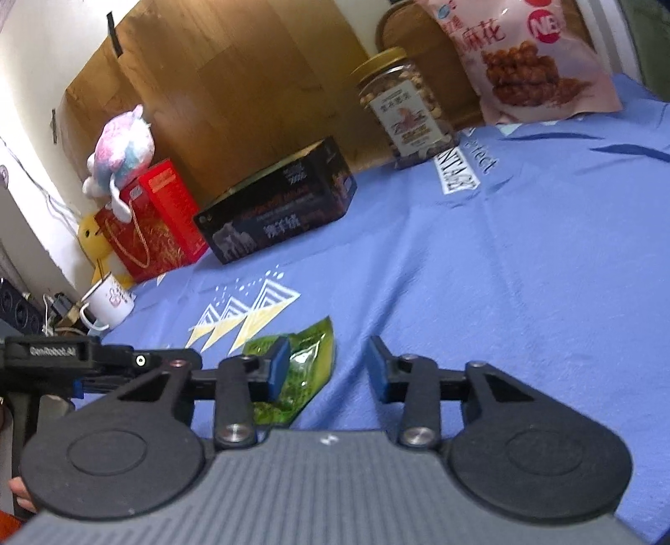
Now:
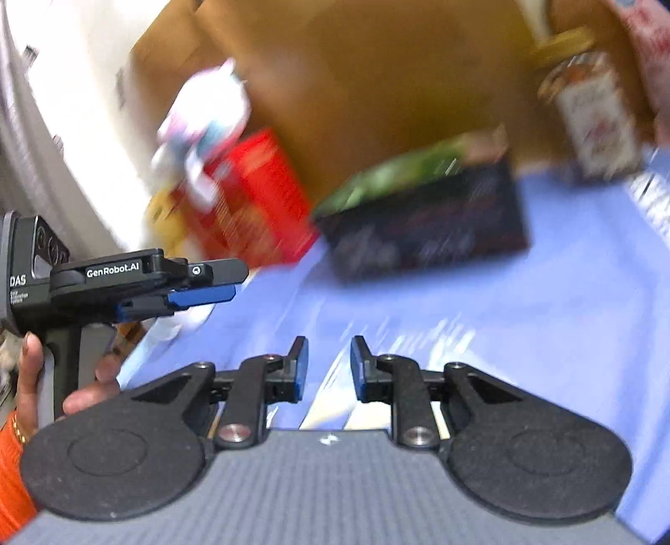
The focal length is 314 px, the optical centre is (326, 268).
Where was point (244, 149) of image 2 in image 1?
[151, 174]
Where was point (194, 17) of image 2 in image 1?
[116, 63]
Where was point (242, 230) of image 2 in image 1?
[152, 242]
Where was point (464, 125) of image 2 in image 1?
[315, 139]
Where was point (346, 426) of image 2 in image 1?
[207, 339]
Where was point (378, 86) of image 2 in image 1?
[249, 117]
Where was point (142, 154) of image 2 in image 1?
[72, 182]
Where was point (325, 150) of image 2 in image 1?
[214, 171]
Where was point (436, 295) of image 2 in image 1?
[273, 257]
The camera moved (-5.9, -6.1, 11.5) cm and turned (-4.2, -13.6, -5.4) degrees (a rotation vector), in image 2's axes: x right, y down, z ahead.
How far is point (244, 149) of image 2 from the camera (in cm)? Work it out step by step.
Same point in image 1: (151, 174)
Lens distortion: too large to triangulate
Depth by eye ~ 40.4 cm
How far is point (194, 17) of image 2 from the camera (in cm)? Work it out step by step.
Same point in image 1: (116, 63)
Lens distortion: too large to triangulate
Depth by eye ~ 36.3 cm
